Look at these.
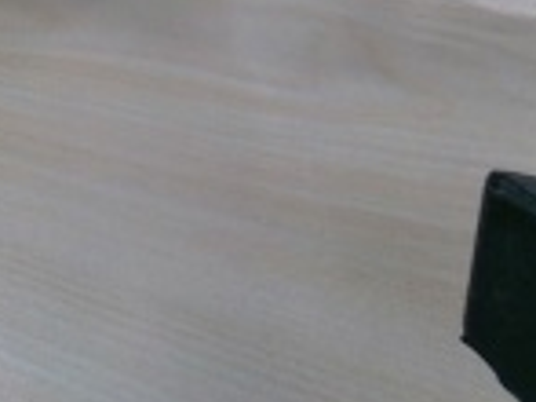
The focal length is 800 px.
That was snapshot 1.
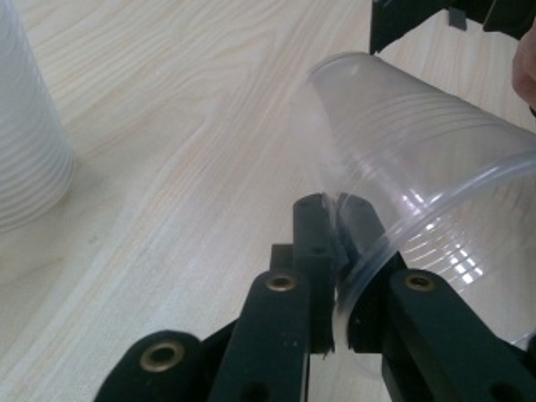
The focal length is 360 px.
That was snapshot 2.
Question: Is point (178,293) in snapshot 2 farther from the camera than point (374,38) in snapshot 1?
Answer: No.

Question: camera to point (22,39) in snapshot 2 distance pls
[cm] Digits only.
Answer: 14.0

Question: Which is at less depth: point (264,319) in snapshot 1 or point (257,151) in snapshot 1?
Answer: point (264,319) in snapshot 1

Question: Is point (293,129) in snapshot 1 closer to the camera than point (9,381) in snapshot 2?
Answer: No.

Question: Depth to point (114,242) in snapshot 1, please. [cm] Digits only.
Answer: 16.4

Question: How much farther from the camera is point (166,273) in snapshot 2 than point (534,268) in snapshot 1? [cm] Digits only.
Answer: 7.8

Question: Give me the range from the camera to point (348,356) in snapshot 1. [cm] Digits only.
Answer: 14.7

